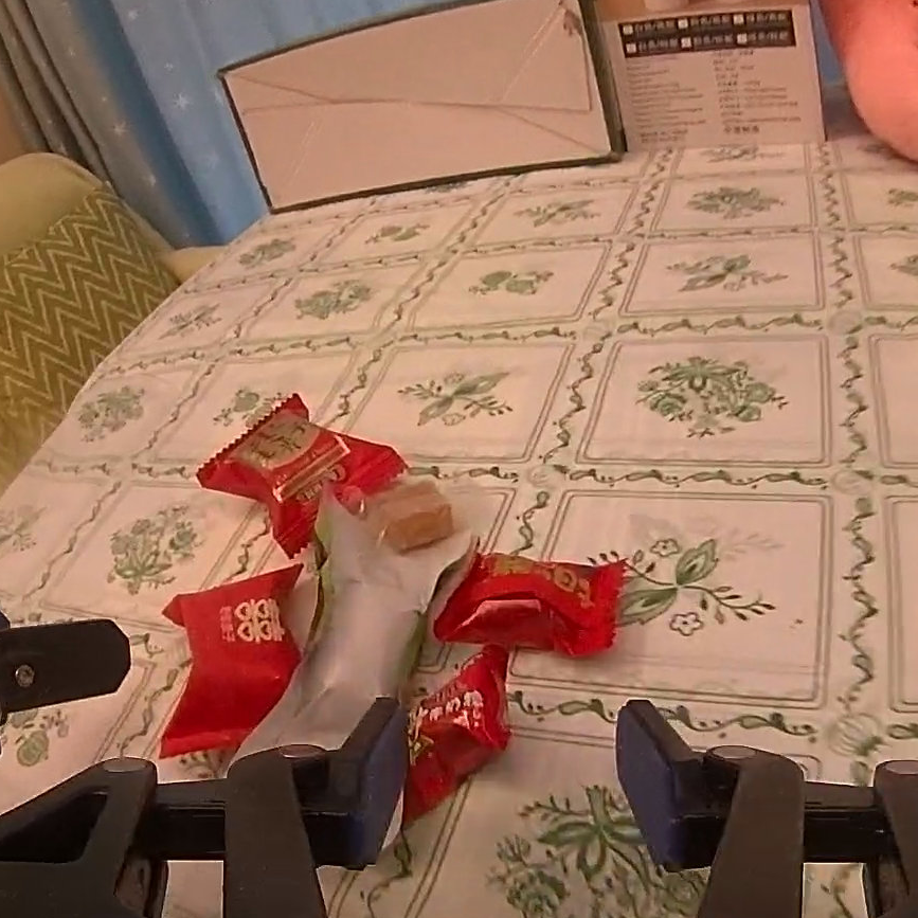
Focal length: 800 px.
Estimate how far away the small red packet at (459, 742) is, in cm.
18.9
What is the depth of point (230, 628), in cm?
20.6
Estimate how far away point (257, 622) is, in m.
0.21
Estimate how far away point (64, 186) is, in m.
1.08
